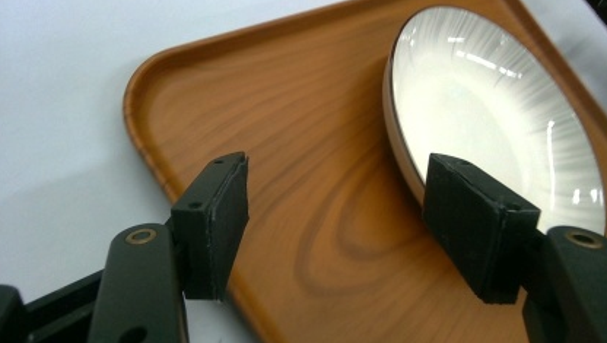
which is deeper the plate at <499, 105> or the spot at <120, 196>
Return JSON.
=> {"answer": "plate at <499, 105>"}
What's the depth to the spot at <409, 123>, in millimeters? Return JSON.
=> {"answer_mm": 197}
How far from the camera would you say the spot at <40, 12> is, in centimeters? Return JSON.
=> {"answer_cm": 13.4}
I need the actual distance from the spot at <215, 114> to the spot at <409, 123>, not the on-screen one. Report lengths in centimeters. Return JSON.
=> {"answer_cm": 11.8}
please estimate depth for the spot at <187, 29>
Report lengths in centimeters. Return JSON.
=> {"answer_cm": 16.0}
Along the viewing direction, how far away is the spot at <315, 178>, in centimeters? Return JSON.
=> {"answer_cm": 16.0}
